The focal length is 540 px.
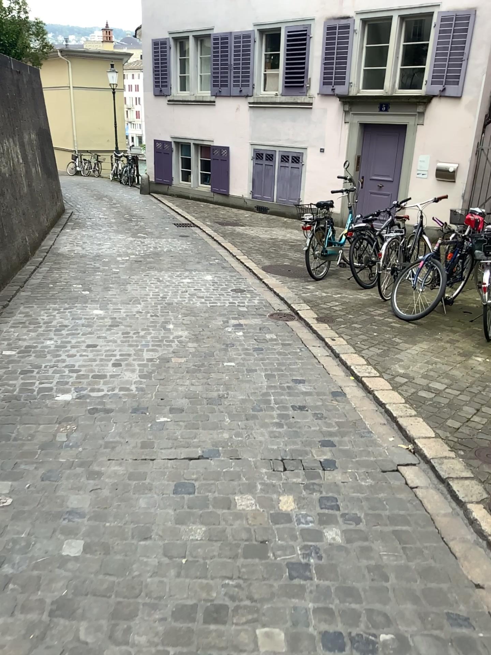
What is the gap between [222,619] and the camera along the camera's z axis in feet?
5.99

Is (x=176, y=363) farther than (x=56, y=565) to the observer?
Yes

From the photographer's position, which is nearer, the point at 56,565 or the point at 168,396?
the point at 56,565

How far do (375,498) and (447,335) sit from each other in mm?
2720

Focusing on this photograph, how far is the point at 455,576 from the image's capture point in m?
2.11

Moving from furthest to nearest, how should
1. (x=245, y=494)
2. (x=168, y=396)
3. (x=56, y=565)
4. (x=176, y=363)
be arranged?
(x=176, y=363)
(x=168, y=396)
(x=245, y=494)
(x=56, y=565)

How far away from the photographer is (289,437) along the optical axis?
3.09 metres

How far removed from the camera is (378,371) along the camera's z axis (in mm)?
4039

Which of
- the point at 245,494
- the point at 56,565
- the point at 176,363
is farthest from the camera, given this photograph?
the point at 176,363

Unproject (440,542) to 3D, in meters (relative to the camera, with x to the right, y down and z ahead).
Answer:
(0.82, 0.93, 2.28)

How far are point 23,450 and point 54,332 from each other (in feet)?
5.90

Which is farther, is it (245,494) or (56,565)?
(245,494)

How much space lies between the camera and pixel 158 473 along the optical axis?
8.69 feet

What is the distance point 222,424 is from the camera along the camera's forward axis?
318cm

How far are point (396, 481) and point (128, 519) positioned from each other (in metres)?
1.32

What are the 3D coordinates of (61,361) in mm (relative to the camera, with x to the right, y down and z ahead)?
(-1322, 292, 3924)

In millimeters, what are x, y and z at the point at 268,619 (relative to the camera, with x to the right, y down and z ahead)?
(81, 1010, 1837)

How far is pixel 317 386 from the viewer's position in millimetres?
3811

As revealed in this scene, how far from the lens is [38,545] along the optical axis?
6.90 ft

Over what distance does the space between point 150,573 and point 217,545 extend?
29cm

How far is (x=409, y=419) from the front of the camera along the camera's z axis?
3.28 m

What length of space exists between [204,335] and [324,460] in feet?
6.78

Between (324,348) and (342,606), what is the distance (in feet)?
8.99
